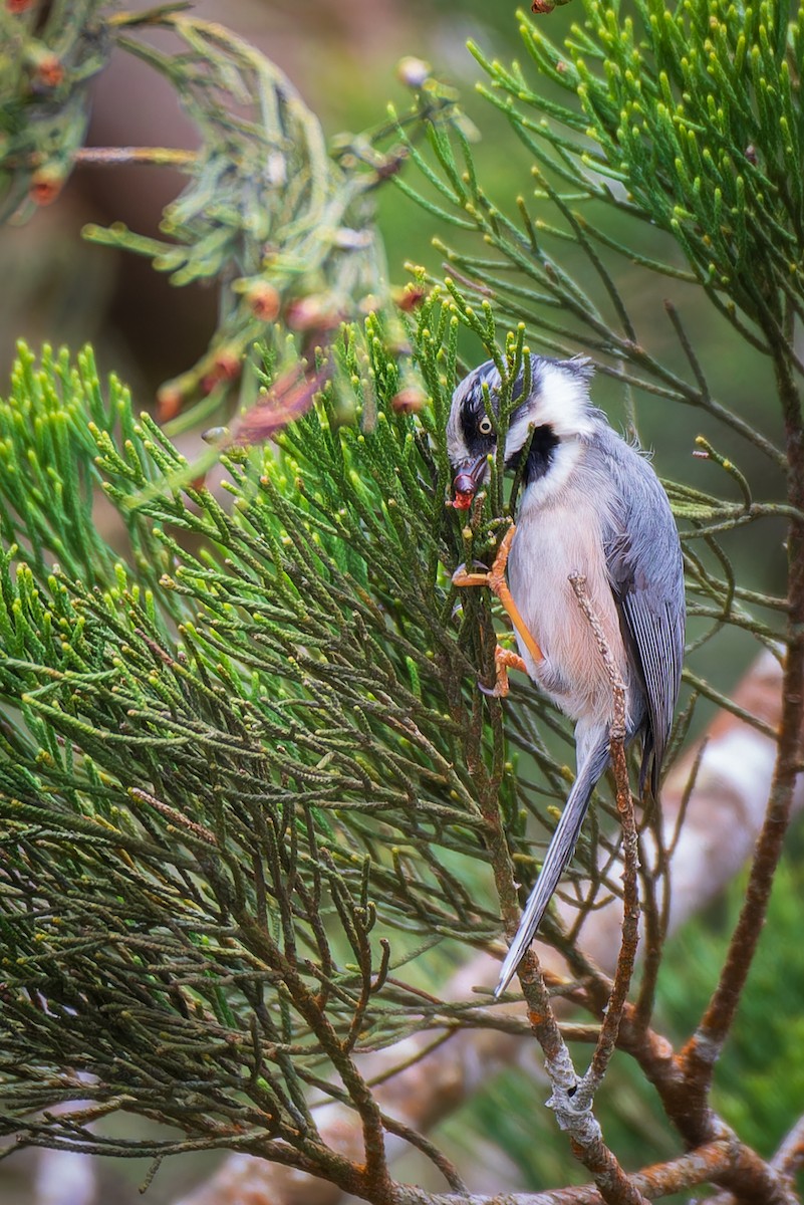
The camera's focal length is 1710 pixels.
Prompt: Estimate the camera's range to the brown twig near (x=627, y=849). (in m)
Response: 0.23m

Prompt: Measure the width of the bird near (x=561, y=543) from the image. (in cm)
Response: 4cm

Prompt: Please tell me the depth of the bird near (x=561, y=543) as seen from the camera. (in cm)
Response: 30cm

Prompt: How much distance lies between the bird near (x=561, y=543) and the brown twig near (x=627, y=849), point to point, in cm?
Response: 8cm

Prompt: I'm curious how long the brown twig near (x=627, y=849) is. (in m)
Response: 0.07m

